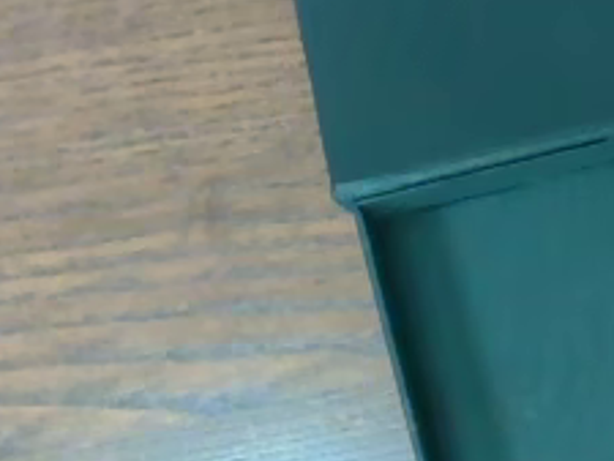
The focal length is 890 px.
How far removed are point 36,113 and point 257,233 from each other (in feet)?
0.30

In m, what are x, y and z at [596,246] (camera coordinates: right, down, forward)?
(0.108, 0.006, 0.320)

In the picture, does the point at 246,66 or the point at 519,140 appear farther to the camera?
the point at 246,66

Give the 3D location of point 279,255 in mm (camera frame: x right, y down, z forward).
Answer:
(-8, 9, 338)

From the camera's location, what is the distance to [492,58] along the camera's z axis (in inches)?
10.63

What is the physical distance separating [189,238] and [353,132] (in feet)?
0.33

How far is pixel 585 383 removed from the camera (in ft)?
1.04

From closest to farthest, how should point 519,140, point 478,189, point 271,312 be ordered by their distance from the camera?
point 519,140 < point 478,189 < point 271,312

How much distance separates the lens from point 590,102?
25.4 cm

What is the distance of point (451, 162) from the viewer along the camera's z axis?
10.04 inches

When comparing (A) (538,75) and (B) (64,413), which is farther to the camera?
(B) (64,413)

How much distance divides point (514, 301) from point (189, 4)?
16.4 cm

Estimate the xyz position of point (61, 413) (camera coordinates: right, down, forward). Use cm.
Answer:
(-8.6, 6.6, 34.7)

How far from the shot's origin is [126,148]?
13.67 inches

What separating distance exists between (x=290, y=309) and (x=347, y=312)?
2.1 cm

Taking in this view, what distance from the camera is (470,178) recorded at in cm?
26.6

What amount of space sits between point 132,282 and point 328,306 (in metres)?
0.07

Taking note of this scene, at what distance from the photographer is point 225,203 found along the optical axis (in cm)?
34.1

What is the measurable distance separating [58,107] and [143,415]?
0.12m

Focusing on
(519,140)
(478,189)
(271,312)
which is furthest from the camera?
(271,312)

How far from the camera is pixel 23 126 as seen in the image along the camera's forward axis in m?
0.35

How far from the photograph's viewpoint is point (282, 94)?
340mm
